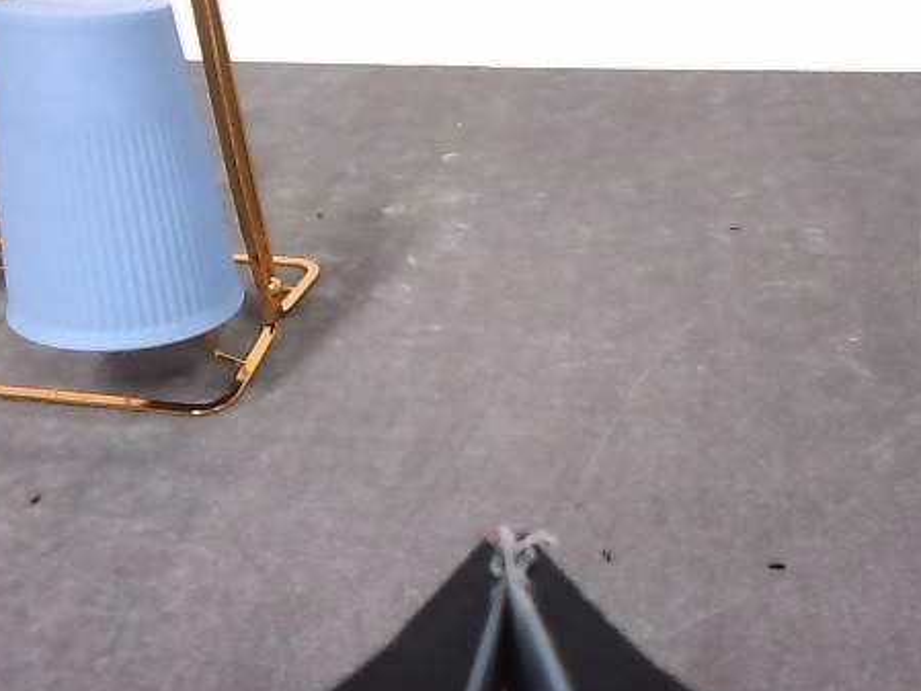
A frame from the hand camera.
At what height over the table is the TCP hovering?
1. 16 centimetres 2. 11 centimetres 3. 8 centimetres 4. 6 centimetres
2
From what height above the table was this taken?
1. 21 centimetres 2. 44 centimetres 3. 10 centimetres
1
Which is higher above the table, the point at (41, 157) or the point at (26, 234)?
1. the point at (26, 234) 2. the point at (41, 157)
2
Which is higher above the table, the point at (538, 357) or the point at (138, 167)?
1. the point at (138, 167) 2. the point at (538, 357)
1
